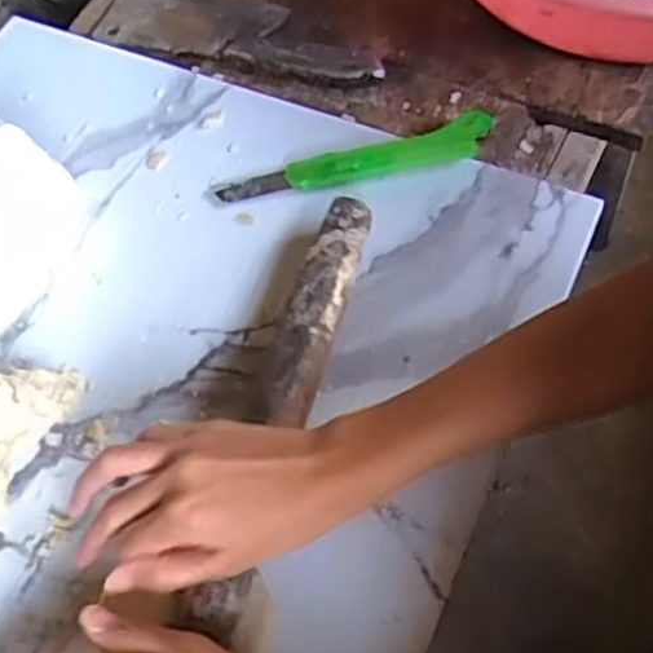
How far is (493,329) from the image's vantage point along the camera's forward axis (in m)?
0.492

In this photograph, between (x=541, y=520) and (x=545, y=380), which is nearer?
(x=545, y=380)

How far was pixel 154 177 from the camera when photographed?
1.932 ft

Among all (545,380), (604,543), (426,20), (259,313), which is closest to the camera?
(545,380)

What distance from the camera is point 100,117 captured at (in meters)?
0.622

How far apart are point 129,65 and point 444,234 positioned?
0.290m

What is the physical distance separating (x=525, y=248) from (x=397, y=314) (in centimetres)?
9.5

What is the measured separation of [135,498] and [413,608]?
154 mm

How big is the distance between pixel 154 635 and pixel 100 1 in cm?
51.1

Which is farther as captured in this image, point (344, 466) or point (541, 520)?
point (541, 520)

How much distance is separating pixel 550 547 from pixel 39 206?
37.57 inches

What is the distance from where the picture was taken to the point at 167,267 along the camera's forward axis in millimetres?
556

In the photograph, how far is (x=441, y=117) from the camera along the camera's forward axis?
23.42 inches

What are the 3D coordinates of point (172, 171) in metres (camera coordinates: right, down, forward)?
(-0.108, -0.111, 0.589)

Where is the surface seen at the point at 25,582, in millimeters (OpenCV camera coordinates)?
(-162, 138, 472)

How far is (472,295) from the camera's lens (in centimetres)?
51.4

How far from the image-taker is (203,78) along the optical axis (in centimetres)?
62.7

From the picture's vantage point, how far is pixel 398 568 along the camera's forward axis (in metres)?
0.445

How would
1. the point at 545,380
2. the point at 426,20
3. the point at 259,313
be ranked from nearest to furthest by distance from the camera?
the point at 545,380, the point at 259,313, the point at 426,20

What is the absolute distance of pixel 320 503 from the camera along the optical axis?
39.7 cm

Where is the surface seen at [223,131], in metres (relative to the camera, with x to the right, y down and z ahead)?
(-0.074, -0.142, 0.596)
